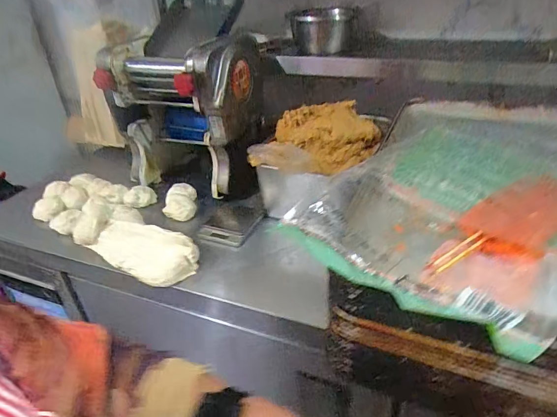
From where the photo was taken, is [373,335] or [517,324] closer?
[517,324]

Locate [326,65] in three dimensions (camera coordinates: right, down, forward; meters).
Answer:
(0.115, -0.343, 0.934)

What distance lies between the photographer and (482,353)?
1.337 ft

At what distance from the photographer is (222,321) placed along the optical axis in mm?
747

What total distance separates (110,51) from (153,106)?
146 mm

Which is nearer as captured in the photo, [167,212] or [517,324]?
[517,324]

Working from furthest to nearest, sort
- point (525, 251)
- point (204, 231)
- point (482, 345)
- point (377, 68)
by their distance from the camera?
point (377, 68) > point (204, 231) > point (525, 251) > point (482, 345)

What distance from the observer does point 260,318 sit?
703 mm

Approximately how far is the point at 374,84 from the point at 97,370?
39.31 inches

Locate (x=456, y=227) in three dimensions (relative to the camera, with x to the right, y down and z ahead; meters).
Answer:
(0.227, 0.025, 0.498)

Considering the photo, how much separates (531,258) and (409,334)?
0.162 m

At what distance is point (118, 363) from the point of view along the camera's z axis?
312 millimetres

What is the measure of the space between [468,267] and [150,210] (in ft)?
2.432

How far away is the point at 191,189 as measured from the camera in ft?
3.172

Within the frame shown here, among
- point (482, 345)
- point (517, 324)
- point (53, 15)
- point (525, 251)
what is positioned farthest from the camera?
point (53, 15)

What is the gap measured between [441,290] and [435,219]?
0.173m

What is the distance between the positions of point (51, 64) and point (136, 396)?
1560 millimetres

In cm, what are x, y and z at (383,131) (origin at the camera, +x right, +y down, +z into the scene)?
(24.0, -17.6, 89.1)

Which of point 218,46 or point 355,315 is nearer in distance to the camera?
point 355,315

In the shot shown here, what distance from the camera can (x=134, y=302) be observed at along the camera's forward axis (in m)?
0.817

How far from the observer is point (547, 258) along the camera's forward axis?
16.98 inches

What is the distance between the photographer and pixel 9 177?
61.54 inches

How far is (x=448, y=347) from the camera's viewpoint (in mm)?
423
